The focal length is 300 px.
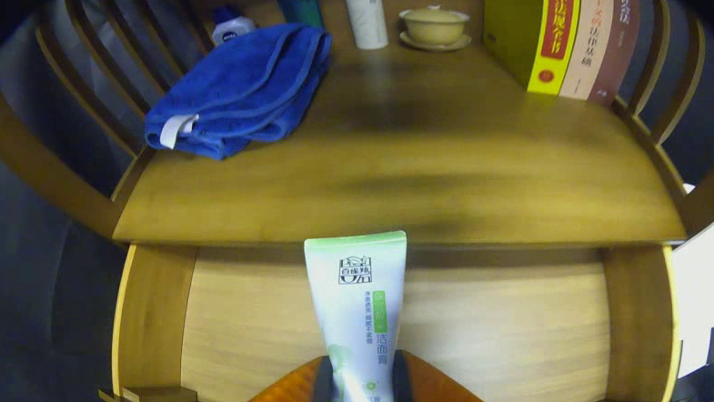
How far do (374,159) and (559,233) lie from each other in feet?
0.509

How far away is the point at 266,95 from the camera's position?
0.235 meters

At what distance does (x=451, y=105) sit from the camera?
0.266m

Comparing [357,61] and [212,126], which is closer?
[212,126]

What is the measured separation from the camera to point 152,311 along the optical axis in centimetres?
24.1

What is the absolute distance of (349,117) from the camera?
273 mm

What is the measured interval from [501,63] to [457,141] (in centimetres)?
18.6

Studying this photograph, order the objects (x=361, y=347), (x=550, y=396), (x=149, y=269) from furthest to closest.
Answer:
(x=149, y=269), (x=550, y=396), (x=361, y=347)

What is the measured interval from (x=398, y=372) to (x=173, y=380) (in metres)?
0.305

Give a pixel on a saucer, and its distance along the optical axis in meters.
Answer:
[435,47], 0.316 meters

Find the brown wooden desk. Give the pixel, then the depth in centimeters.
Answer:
[410, 167], 22.7 centimeters

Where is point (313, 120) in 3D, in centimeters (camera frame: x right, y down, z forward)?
(-4.2, -9.1, 27.9)

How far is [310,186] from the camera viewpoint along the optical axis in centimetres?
23.2

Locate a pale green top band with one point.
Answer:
(357, 239)

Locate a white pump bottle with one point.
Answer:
(364, 4)

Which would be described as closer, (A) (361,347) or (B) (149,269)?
(A) (361,347)

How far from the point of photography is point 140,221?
24.8 centimetres

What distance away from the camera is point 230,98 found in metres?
0.225

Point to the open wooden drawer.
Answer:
(408, 340)

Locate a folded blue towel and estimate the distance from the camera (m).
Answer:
(241, 90), 0.226 m

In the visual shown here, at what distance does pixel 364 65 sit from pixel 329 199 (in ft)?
0.735

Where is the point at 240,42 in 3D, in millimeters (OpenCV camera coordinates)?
(-131, -214, 276)

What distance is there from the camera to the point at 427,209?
0.666 ft
